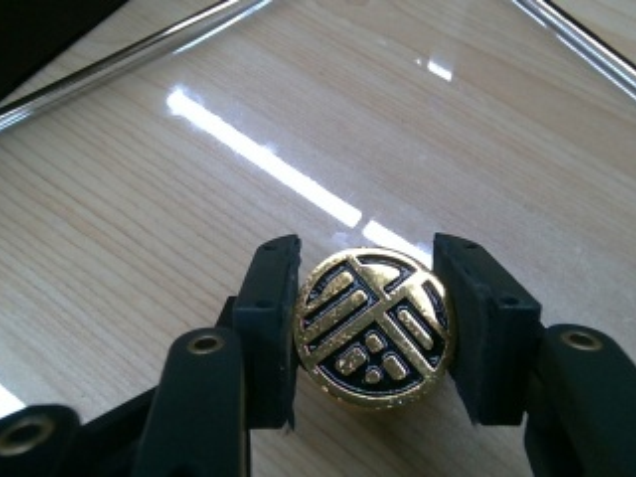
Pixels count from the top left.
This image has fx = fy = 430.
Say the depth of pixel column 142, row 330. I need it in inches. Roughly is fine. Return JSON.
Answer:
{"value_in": 5}
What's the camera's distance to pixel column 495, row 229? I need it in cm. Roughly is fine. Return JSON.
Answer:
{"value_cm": 12}
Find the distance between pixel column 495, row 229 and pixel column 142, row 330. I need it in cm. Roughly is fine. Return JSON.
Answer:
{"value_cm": 10}
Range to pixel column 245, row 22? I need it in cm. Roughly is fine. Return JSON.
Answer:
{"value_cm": 16}
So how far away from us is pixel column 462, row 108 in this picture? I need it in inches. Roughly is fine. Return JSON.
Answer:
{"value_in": 6}
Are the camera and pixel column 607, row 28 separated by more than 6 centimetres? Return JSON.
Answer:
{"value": true}
